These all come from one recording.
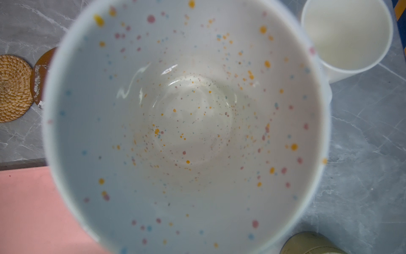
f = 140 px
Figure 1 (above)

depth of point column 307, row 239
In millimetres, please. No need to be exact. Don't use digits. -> two hundred three millimetres
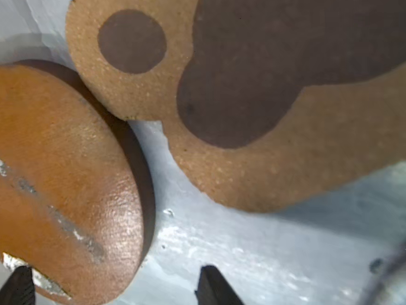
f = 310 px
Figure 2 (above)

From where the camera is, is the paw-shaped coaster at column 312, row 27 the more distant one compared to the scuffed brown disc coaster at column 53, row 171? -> no
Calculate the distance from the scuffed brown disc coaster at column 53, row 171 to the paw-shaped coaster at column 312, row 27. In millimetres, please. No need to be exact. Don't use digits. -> one hundred three millimetres
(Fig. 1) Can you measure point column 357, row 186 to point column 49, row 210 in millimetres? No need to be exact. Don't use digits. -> four hundred seventy-nine millimetres
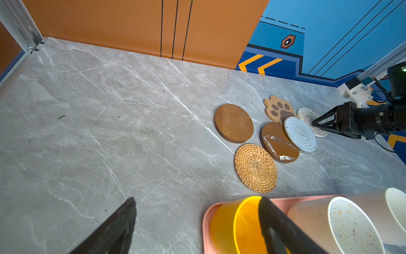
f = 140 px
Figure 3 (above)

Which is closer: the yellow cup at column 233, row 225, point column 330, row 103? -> the yellow cup at column 233, row 225
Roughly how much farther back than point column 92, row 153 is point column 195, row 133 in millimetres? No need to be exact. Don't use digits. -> seventy-four millimetres
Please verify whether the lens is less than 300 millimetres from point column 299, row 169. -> no
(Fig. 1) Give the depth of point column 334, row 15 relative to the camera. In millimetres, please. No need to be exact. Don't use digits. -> one hundred fifty-three millimetres
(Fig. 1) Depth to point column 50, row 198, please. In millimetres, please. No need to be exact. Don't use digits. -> two hundred twenty-two millimetres
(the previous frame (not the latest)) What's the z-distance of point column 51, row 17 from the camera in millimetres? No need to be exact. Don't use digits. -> one hundred eight millimetres
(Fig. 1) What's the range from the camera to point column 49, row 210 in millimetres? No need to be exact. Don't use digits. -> two hundred twenty millimetres
